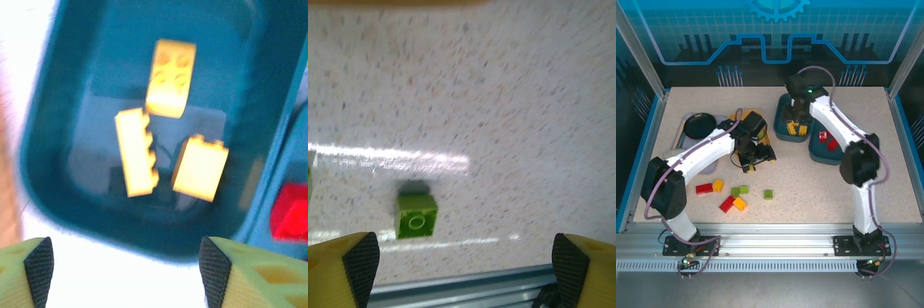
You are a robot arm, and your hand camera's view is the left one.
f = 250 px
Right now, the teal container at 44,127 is 0.128 metres from the gripper tips.
